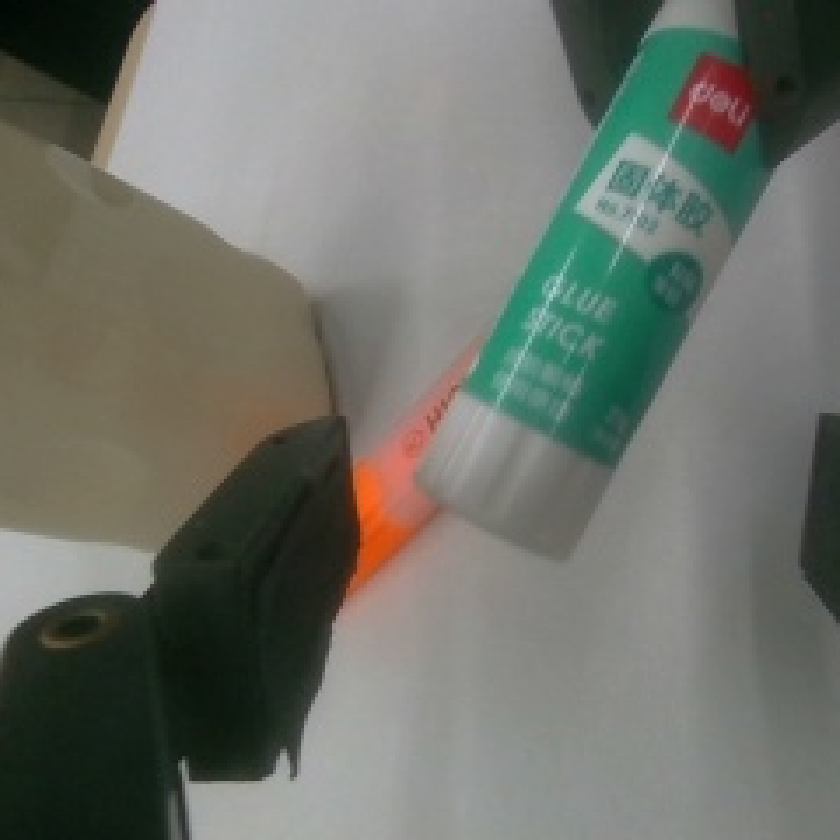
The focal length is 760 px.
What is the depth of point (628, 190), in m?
0.101
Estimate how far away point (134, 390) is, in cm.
18.0
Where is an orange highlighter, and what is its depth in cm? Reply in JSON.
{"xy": [397, 509], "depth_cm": 19.0}
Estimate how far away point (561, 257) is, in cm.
10.2
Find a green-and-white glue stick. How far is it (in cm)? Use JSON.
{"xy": [652, 211], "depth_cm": 10.0}
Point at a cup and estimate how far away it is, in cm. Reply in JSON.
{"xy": [96, 358], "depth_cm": 17.2}
